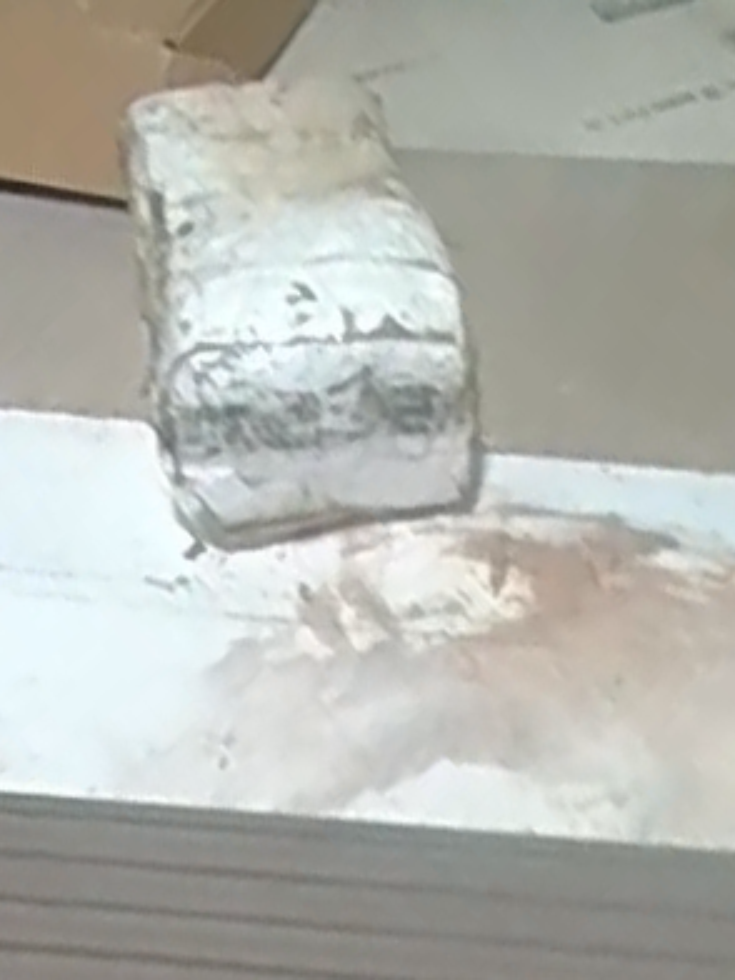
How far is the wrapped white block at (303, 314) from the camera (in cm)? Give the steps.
Edges: (260, 81), (329, 530)
Real span ≈ 19.8 cm
Span in pixels = √((329 - 260)² + (530 - 81)²) = 454 px
Focal length ≈ 1570 px
Depth = focal length · real span / span in pixels = 1570 · 19.8 / 454 = 68.5 cm
